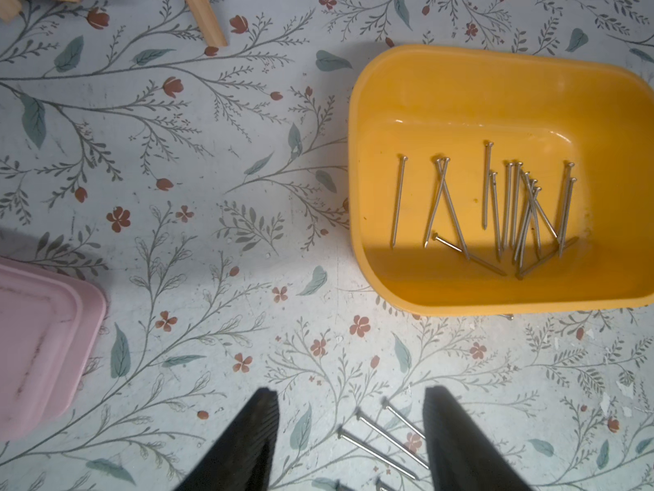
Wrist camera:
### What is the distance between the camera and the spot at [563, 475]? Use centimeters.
21.9 centimeters from the camera.

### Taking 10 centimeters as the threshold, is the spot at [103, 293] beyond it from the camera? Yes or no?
yes

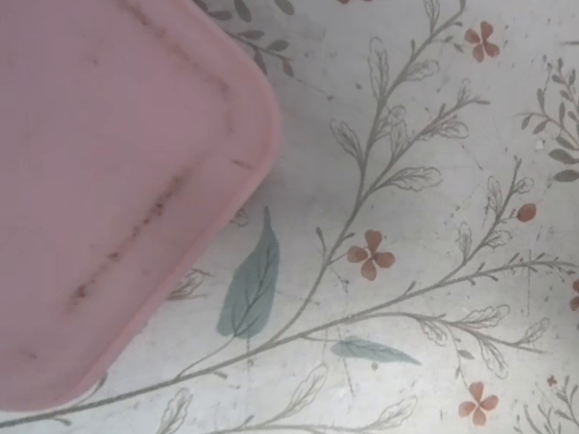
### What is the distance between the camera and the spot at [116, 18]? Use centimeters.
12.0 centimeters from the camera.

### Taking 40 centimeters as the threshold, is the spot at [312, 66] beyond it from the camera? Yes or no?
no

